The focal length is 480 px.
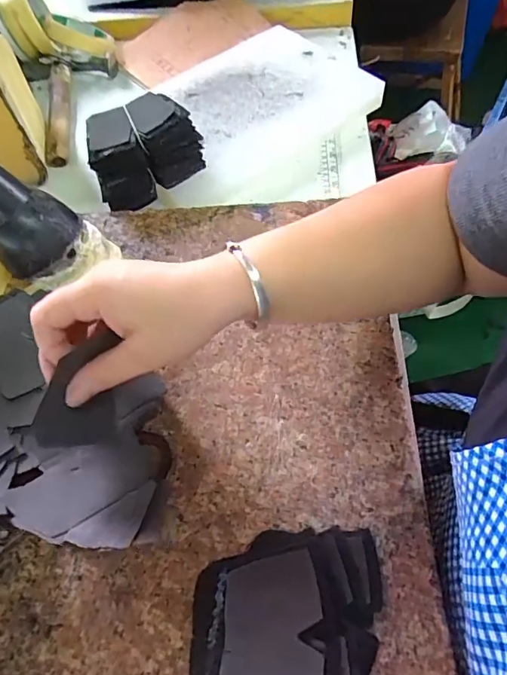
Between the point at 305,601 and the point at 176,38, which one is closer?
the point at 305,601

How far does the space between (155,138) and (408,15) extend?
1.01 metres

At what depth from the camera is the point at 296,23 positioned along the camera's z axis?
689 millimetres

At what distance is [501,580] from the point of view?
0.628ft

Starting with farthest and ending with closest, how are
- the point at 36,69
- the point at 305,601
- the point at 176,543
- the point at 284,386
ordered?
the point at 36,69
the point at 284,386
the point at 176,543
the point at 305,601

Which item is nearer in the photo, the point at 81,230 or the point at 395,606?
the point at 395,606

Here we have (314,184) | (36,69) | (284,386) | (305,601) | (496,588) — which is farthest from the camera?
(36,69)

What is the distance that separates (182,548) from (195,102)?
491 mm

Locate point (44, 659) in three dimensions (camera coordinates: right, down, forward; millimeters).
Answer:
(-127, 197, 296)

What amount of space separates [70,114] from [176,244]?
285mm

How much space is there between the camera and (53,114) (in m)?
0.60

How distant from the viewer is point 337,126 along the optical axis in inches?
22.72

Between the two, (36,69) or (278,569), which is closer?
(278,569)

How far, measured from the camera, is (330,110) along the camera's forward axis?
58.0 centimetres

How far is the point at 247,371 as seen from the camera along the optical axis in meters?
0.39

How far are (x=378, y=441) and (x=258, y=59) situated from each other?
1.654 ft

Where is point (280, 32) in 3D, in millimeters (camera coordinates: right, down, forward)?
(35, -400, 635)

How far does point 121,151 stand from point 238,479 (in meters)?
0.32

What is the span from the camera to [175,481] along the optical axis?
1.143 ft

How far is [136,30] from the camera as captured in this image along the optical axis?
0.68 metres

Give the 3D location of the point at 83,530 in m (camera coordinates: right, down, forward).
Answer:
(-0.098, 0.111, 0.279)

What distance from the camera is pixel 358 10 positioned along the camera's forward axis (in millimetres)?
1091

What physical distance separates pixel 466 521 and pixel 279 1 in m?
0.72
